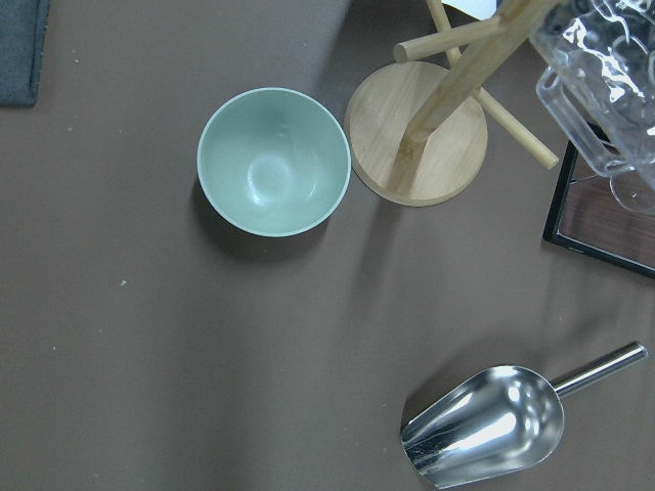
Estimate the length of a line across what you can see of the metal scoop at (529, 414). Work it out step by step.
Real size ≈ 8.8 cm
Edges: (515, 365), (542, 461)
Size in pixels = √((542 − 515)² + (461 − 365)²) = 100 px
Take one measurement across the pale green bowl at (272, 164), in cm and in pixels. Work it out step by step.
Real size ≈ 13.5 cm
Edges: (195, 162), (350, 162)
Size in pixels = 350 − 195 = 155 px
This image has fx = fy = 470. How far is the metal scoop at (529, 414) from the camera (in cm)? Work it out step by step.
Depth = focal length × real size / size in pixels = 470 × 8.8 / 100 = 41.4 cm
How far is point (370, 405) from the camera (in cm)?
45.9
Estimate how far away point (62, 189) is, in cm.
44.7
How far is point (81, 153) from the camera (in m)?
0.452
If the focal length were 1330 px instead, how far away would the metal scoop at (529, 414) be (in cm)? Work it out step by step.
Depth = focal length × real size / size in pixels = 1330 × 8.8 / 100 = 117.0 cm
